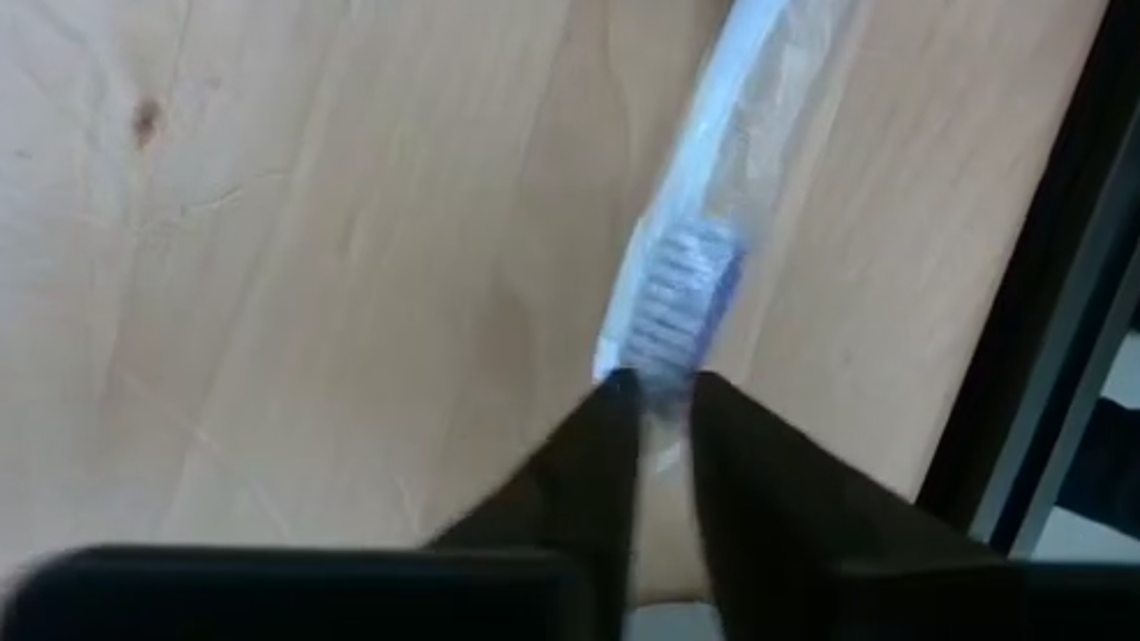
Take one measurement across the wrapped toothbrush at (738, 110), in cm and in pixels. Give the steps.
Actual size ≈ 1.8 cm
Endpoints: (697, 93), (795, 134)
Apparent size = sqrt((795 - 697)^2 + (134 - 93)^2) = 106 px
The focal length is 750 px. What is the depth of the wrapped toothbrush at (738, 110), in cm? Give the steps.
Distance = focal length * actual size / apparent size = 750 * 1.8 / 106 = 12.7 cm
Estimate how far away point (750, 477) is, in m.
0.075
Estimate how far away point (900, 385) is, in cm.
14.4
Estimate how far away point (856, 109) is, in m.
0.127
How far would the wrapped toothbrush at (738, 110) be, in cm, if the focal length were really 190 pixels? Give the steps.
Distance = focal length * actual size / apparent size = 190 * 1.8 / 106 = 3.2 cm
